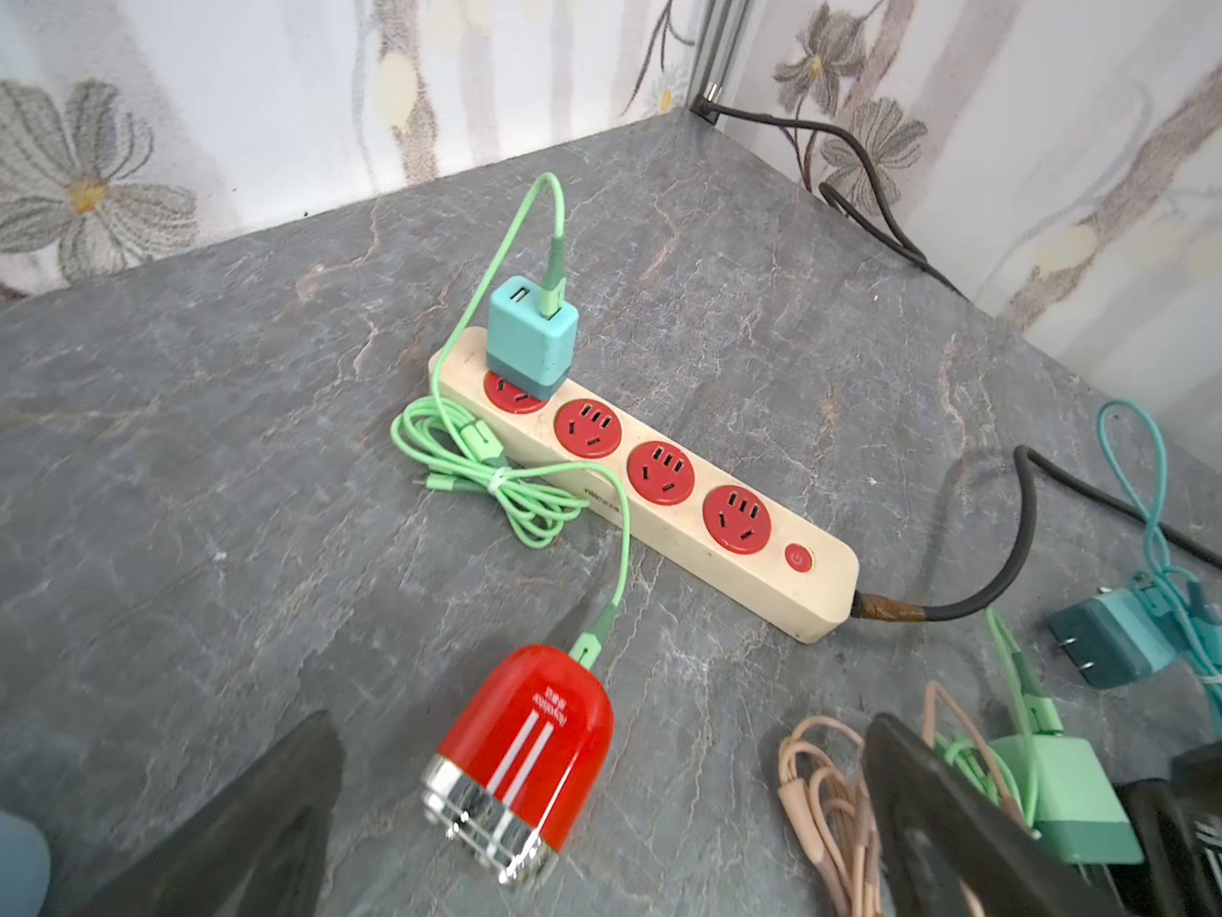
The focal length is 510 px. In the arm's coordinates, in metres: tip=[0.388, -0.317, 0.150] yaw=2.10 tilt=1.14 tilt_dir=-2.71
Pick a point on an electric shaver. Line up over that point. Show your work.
Electric shaver: pixel (526, 762)
Where the gripper would land: (543, 804)
Gap right in the image ≈ -0.007 m
Gap up in the image ≈ 0.012 m
Image right, in the arm's axes = (cos(yaw), sin(yaw)) = (cos(2.10), sin(2.10)) = (-0.505, 0.863)
Image up, in the arm's axes = (-sin(yaw), cos(yaw)) = (-0.863, -0.505)
Move = gap right × image right + gap up × image up = -0.007 × (-0.505, 0.863) + 0.012 × (-0.863, -0.505) = (-0.007, -0.012) m
Goal = tip + move = (0.388, -0.317) + (-0.007, -0.012) = (0.381, -0.329) m
Length of the move = √((-0.007)² + (-0.012)²) = 0.014 m
Lined up before moving (within 0.02 m)? 0.014 < 0.02, so yes
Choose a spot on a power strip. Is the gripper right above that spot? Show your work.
Power strip: pixel (820, 590)
Where the gripper would land: (543, 804)
Gap right in the image ≈ 0.128 m
Gap up in the image ≈ 0.085 m
Image right, in the arm's axes = (cos(yaw), sin(yaw)) = (cos(2.10), sin(2.10)) = (-0.505, 0.863)
Image up, in the arm's axes = (-sin(yaw), cos(yaw)) = (-0.863, -0.505)
Move = gap right × image right + gap up × image up = 0.128 × (-0.505, 0.863) + 0.085 × (-0.863, -0.505) = (-0.138, 0.068) m
Goal = tip + move = (0.388, -0.317) + (-0.138, 0.068) = (0.250, -0.249) m
Length of the move = √((-0.138)² + 0.068²) = 0.154 m
Lined up (within 0.02 m)? 0.154 ≥ 0.02, so no
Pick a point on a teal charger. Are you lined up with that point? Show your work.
Teal charger: pixel (530, 338)
Where the gripper would land: (543, 804)
Gap right in the image ≈ -0.024 m
Gap up in the image ≈ 0.171 m
Image right, in the arm's axes = (cos(yaw), sin(yaw)) = (cos(2.10), sin(2.10)) = (-0.505, 0.863)
Image up, in the arm's axes = (-sin(yaw), cos(yaw)) = (-0.863, -0.505)
Move = gap right × image right + gap up × image up = -0.024 × (-0.505, 0.863) + 0.171 × (-0.863, -0.505) = (-0.135, -0.107) m
Goal = tip + move = (0.388, -0.317) + (-0.135, -0.107) = (0.253, -0.424) m
Length of the move = √((-0.135)² + (-0.107)²) = 0.172 m
Lined up (within 0.02 m)? 0.172 ≥ 0.02, so no
